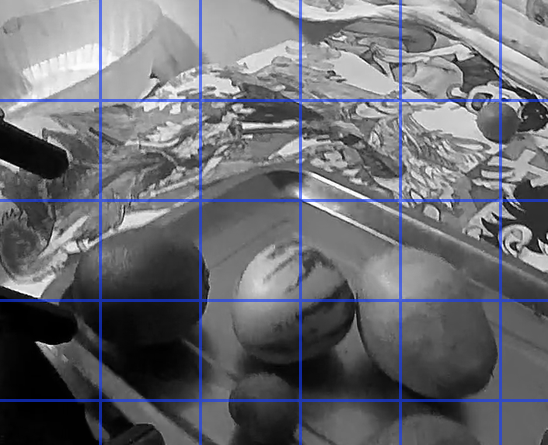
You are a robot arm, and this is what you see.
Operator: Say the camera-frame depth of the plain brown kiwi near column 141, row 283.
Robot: 251 millimeters
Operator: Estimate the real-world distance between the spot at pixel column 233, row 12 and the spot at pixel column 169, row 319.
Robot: 762 millimeters
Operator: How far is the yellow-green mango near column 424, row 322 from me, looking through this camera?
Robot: 224 millimeters
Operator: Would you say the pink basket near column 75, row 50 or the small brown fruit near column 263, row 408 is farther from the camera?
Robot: The pink basket
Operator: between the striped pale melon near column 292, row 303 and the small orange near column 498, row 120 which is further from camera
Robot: The small orange
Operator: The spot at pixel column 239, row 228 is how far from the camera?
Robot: 348 millimeters
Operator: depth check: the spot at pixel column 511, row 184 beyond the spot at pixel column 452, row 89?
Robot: Nope
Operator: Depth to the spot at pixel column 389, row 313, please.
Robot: 233 millimeters
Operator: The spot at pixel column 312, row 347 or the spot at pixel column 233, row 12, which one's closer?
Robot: The spot at pixel column 312, row 347
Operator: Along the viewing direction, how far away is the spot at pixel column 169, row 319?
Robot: 255 millimeters
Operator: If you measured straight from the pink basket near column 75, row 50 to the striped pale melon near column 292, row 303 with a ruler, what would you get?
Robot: 1182 millimeters
